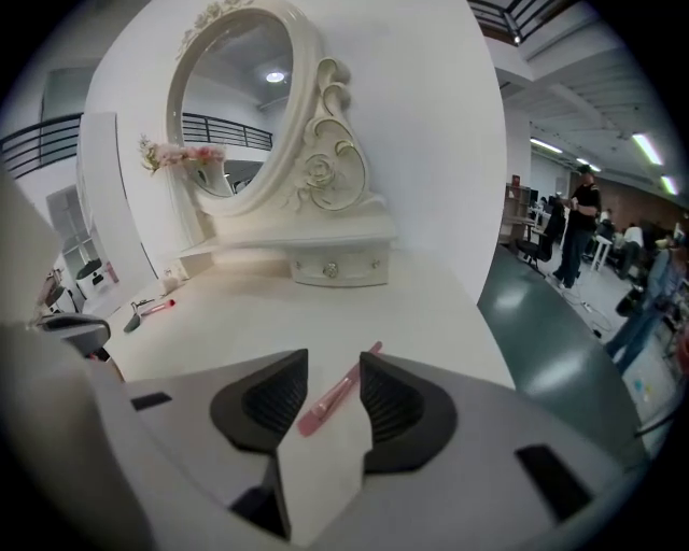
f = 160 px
Prompt: does the camera sit more than 4 inches from the slim pink brush at pixel column 340, row 392
Response: Yes

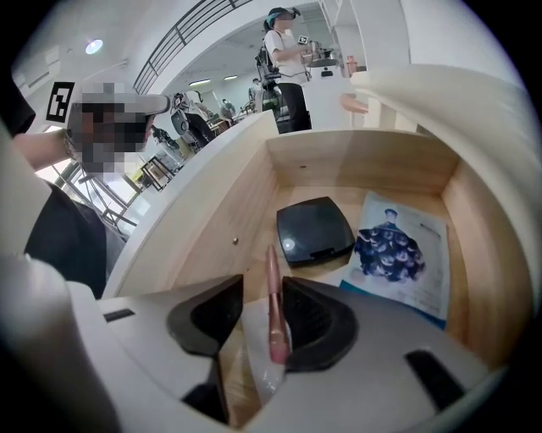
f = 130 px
Prompt: does the camera sit more than 3 inches from the black compact at pixel column 315, row 231
Response: Yes

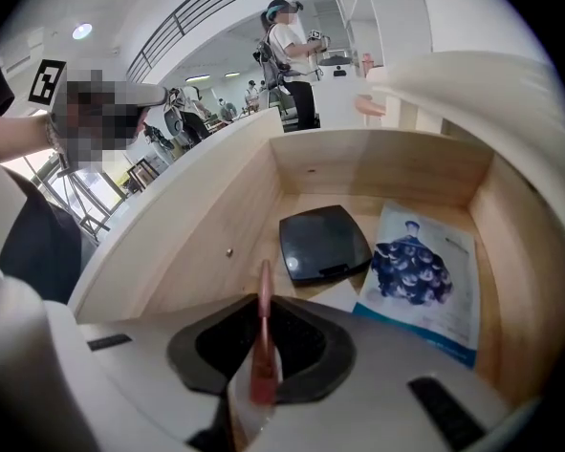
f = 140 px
Prompt: does the camera sit more than 7 inches from the black compact at pixel column 324, row 243
Response: No

